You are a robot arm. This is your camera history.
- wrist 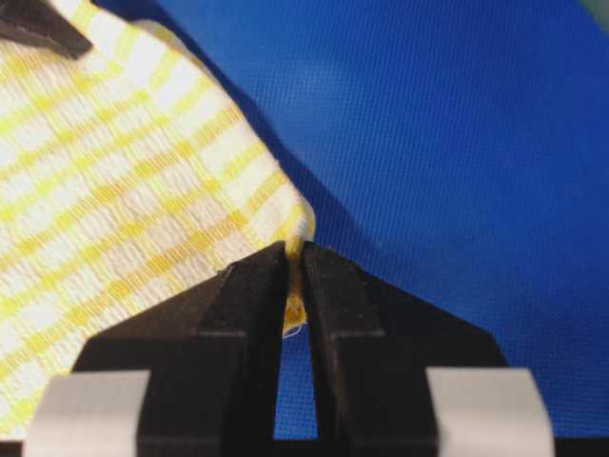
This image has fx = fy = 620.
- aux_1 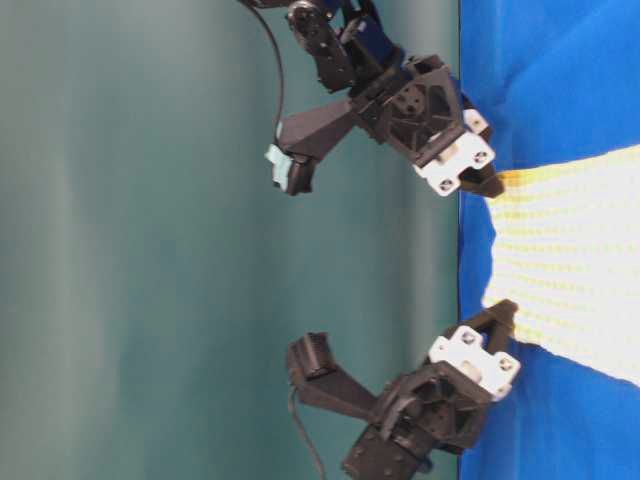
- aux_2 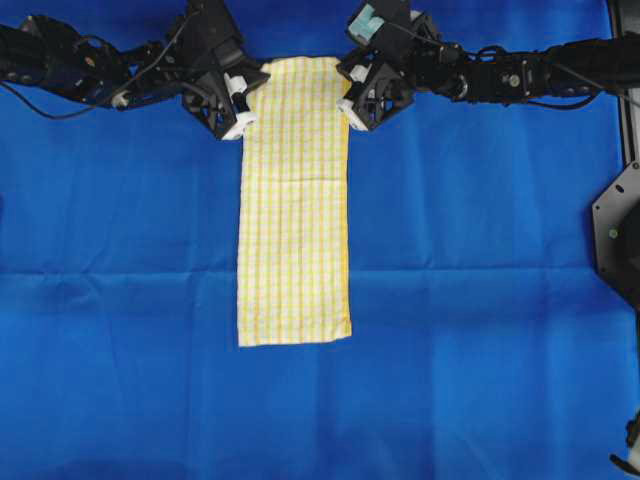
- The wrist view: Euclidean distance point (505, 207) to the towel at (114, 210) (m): 0.12
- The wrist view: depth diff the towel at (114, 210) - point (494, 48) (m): -0.03
